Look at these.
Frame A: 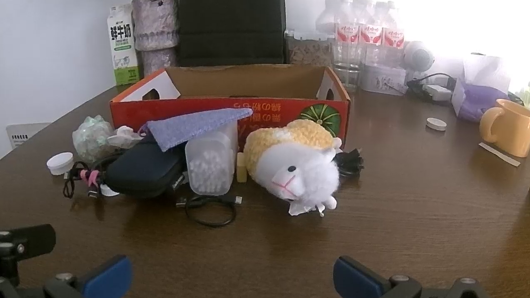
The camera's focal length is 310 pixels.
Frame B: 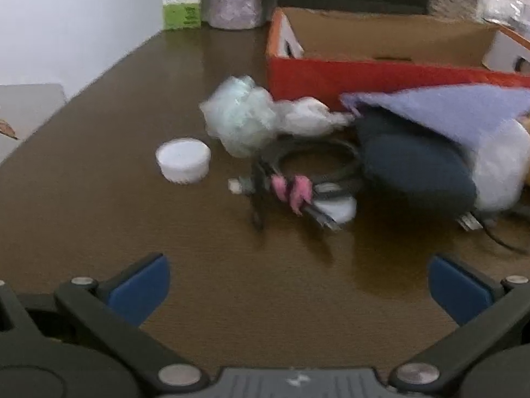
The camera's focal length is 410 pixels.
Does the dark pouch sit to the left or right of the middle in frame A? left
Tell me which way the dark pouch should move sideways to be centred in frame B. left
